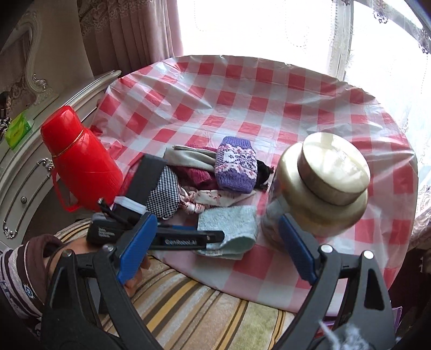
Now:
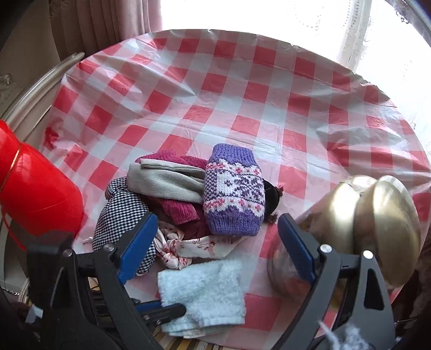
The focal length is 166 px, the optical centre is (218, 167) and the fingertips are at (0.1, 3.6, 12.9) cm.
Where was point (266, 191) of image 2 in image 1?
[259, 166]
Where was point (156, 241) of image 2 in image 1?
[181, 195]
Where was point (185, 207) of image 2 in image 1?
[203, 172]
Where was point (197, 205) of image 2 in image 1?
[210, 173]
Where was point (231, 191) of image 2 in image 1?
[232, 161]
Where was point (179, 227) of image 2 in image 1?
[197, 187]
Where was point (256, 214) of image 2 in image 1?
[249, 176]
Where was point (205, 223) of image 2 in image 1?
[215, 181]
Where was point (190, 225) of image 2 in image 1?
[205, 187]
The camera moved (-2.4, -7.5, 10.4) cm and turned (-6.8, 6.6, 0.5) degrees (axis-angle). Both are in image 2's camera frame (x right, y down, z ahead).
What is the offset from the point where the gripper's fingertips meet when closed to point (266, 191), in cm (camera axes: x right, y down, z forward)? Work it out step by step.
In image 1: (259, 166)
Lens distortion: small
Without the rotation = (259, 166) rotated by (6.8, -6.6, -0.5) degrees = (239, 146)
Shift in y = 146 − 191 = -45 px
Pixels from centre = 146 − 167 = -21 px
Depth = (focal length × move down − pixels from centre × move ahead) / shift = (166 × (-7.5) − (-21) × 10.4) / (-45) = (-1245 − (-218.4)) / (-45) = -1026.6 / (-45) = 22.8 cm
Right of the camera ≈ 6.9 cm
Down from the camera ≈ 3.4 cm
From the fingertips = (right, down, depth) − fingertips = (6.9, 3.4, 22.8) − (0.1, 3.6, 12.9) = (6.8, -0.2, 9.9) cm
Between the fingers? no
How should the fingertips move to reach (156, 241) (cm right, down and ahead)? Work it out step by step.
In image 1: (181, 195)
Lens distortion: too large to triangulate
Depth by eye ≈ 18.0 cm
Right of the camera ≈ -7.5 cm
Down from the camera ≈ 9.1 cm
From the fingertips = (right, down, depth) − fingertips = (-7.5, 9.1, 18.0) − (0.1, 3.6, 12.9) = (-7.6, 5.5, 5.1) cm
Between the fingers? no
